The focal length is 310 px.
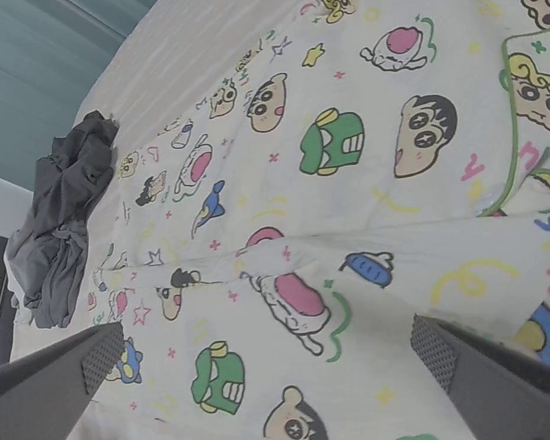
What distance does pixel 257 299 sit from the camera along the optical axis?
17.6 centimetres

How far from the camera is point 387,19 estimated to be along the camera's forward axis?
184 millimetres

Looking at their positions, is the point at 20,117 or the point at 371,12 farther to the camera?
the point at 20,117

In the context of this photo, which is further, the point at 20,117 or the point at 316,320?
the point at 20,117

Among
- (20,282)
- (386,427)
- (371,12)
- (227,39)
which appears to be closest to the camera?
(386,427)

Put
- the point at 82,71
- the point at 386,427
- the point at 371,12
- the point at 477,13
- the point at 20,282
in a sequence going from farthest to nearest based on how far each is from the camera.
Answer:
the point at 82,71 → the point at 20,282 → the point at 371,12 → the point at 477,13 → the point at 386,427

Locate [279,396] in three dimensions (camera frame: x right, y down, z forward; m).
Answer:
(0.003, 0.092, 0.152)

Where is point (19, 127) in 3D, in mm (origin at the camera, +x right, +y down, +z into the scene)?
(-1733, -572, 1618)

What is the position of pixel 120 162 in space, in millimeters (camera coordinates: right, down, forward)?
(-273, -96, 494)

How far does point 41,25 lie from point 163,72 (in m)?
1.384

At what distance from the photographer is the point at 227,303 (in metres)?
0.191

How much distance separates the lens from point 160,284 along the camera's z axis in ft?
0.792

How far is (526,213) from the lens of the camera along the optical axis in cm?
9.5

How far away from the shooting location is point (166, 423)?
0.208 m

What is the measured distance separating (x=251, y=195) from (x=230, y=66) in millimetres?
188

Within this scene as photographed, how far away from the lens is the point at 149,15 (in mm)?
961

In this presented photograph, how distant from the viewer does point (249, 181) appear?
0.231 meters

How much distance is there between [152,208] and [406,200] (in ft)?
0.880

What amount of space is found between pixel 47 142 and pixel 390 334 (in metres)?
2.414

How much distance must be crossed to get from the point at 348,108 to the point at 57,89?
2.009 m

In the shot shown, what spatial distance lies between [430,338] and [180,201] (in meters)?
0.250

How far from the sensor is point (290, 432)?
0.141 m

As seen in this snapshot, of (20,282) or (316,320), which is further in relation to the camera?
(20,282)
